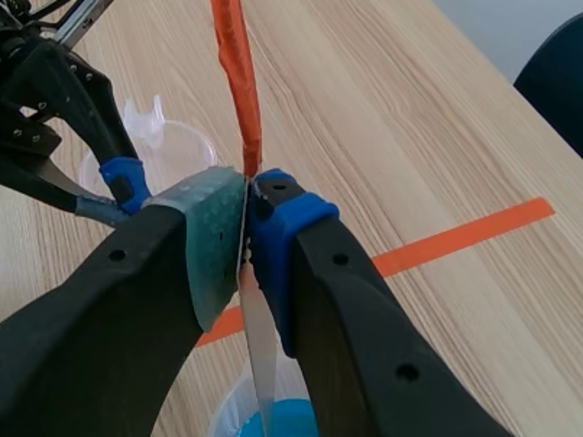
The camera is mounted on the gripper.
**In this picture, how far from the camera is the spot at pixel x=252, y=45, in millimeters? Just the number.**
615

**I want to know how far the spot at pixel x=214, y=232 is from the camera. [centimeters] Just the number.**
11.1

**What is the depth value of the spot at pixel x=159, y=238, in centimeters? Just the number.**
9.1

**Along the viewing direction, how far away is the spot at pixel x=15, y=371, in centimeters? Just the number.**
6.4

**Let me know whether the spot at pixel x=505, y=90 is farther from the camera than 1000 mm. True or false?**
False.

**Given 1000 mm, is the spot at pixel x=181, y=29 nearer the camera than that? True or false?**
True.

